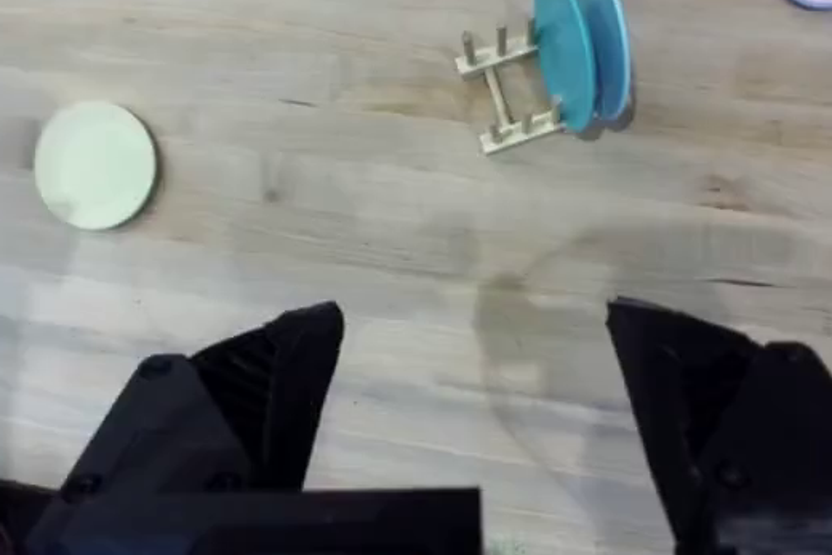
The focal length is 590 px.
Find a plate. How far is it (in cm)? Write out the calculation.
Position in the image: (95, 165)
Endpoints: (96, 101), (96, 229)
Size in the image = 229 - 101 = 128 px
Physical size ≈ 11.6 cm
Depth = focal length · physical size / size in the image = 590 · 11.6 / 128 = 53.5 cm
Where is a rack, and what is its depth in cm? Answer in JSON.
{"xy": [503, 101], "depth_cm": 48.7}
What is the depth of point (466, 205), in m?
0.50
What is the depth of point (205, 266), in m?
0.52
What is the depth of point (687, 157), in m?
0.48
